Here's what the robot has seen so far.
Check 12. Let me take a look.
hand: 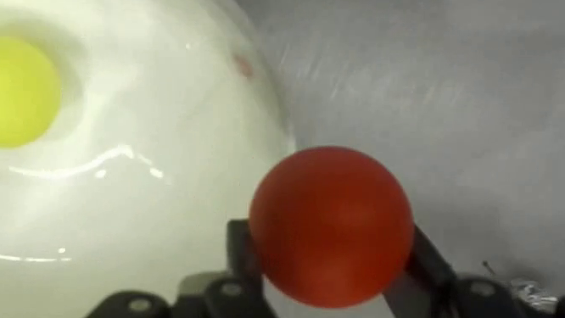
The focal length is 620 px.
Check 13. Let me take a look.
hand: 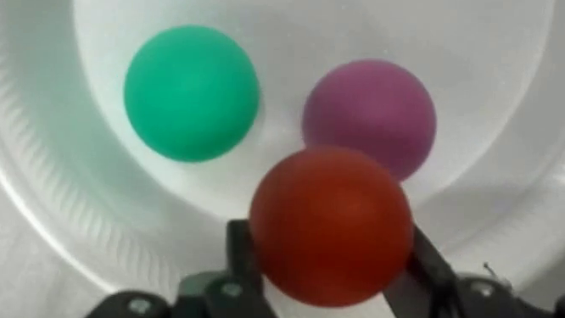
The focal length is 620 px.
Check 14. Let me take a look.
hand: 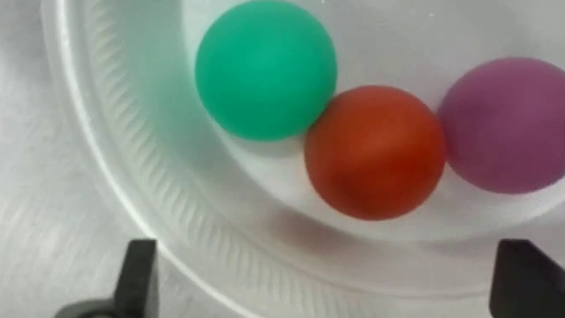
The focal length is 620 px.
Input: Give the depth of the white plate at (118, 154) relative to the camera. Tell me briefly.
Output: Estimated at 18.1 centimeters.
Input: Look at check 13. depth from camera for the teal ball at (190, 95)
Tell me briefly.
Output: 17.1 centimeters.
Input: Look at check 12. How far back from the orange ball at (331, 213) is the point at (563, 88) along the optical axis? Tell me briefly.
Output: 17.4 centimeters more distance.
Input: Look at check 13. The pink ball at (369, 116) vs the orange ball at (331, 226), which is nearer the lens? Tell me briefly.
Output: I'd say the orange ball.
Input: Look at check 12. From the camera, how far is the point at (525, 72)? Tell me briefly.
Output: Around 30.2 centimeters.
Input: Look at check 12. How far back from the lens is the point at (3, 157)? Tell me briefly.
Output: It's about 23.8 centimeters away.
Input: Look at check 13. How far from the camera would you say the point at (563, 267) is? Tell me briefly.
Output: Close to 25.2 centimeters.
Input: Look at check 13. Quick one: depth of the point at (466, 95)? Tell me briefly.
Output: Approximately 22.0 centimeters.
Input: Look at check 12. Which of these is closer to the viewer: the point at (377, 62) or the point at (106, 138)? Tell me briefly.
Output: That's the point at (106, 138).
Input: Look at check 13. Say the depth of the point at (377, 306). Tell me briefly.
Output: 21.6 centimeters, roughly.
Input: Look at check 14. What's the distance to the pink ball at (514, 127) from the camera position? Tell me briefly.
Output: It's 17.0 centimeters away.
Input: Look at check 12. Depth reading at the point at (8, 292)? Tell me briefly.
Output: About 24.2 centimeters.
